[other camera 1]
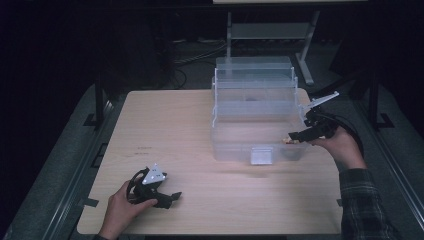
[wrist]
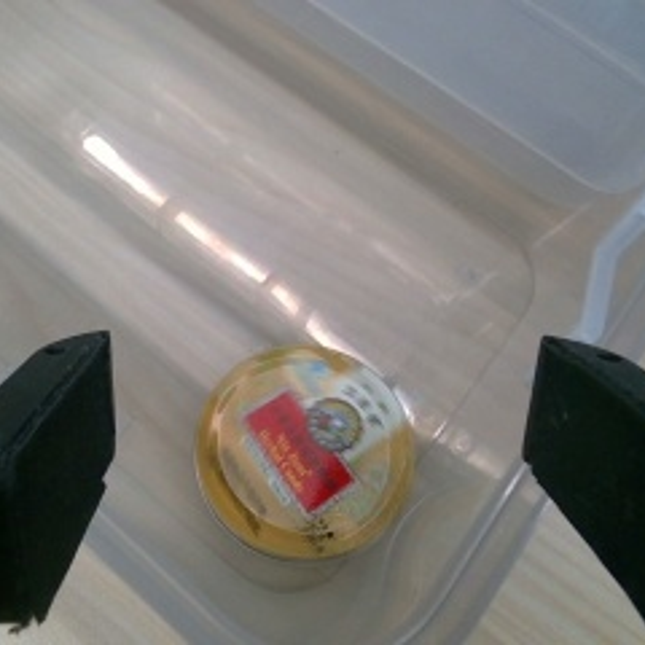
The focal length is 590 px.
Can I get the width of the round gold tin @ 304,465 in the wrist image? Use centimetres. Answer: 7.2 cm
